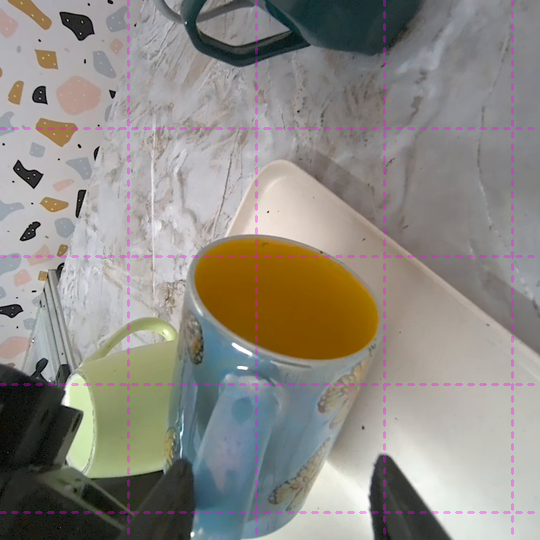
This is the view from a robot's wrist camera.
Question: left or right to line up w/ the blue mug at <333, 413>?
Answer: Right.

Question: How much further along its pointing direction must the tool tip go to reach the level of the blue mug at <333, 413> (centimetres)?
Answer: 3.5 cm.

